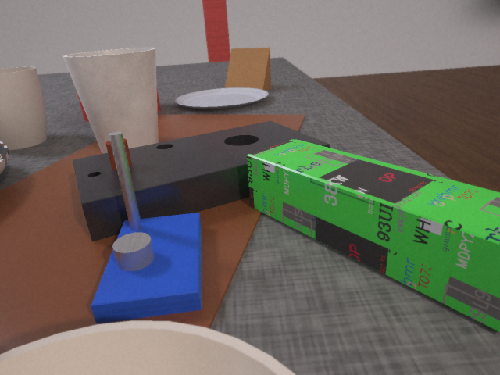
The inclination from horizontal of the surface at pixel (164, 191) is 90°.
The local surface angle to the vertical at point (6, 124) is 9°.
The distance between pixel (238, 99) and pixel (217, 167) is 0.36 m.
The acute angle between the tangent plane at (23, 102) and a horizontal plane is 86°.
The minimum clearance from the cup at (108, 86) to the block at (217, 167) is 0.06 m.
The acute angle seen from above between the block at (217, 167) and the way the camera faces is 65°.
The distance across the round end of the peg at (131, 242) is 0.02 m.
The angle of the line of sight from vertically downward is 65°.
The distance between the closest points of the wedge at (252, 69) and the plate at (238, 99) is 0.01 m.
